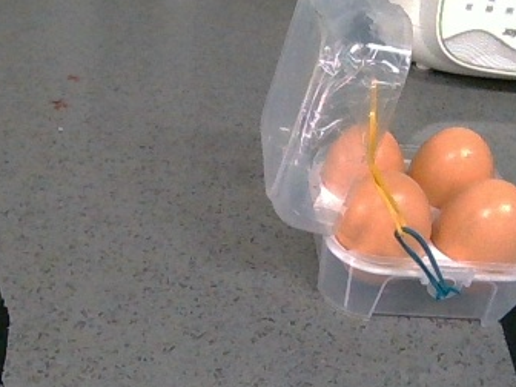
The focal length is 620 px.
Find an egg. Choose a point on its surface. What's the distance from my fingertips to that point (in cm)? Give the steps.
Where the fingertips would meet: at (255, 308), depth ≈ 10.2 cm
Egg: at (484, 224), depth ≈ 25.7 cm
Forward = object depth − fingertip depth = 25.7 − 10.2 = 15.5 cm
Right of the fingertips ≈ 11.0 cm
Down from the fingertips ≈ -0.2 cm
Straight-line distance = √(forward² + right² + down²) = √(15.5² + 11.0² + (-0.2)²) = 19.0 cm
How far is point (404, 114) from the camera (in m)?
0.470
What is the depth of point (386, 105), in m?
0.219
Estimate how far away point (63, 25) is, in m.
0.604
